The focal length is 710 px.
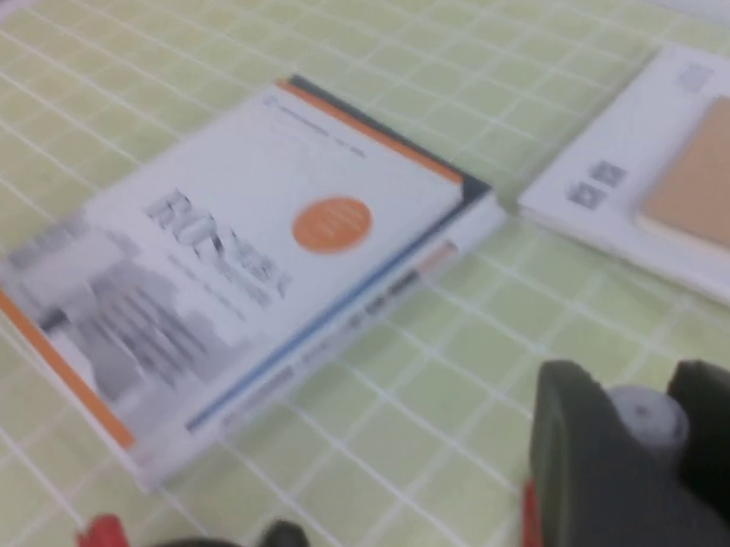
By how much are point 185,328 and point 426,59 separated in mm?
343

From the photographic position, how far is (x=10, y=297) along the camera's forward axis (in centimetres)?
44.1

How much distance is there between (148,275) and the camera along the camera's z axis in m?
0.442

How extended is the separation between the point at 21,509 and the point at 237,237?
19.7 cm

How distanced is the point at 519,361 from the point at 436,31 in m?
0.360

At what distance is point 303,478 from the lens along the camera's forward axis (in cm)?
38.4

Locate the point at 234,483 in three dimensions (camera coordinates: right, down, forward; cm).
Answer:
(-7.1, 11.4, 38.6)

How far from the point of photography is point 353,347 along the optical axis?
436 millimetres

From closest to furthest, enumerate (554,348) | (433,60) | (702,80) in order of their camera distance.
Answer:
(554,348), (702,80), (433,60)

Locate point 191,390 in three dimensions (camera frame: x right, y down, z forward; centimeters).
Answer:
(-9.4, 6.4, 38.5)

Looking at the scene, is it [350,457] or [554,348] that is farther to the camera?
[554,348]

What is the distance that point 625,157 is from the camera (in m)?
0.505

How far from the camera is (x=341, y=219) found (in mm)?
456

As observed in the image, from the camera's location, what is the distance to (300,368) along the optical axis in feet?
1.398

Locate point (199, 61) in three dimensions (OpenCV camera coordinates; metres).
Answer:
(-0.152, -0.196, 0.660)

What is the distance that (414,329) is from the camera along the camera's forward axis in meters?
0.440

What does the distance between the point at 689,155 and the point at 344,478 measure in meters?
0.317

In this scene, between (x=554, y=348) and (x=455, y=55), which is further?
(x=455, y=55)

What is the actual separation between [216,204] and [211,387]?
14.1 centimetres

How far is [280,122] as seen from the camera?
20.86 inches

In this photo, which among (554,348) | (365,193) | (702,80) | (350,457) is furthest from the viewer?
(702,80)

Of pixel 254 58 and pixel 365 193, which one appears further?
pixel 254 58

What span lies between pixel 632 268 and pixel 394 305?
0.151m
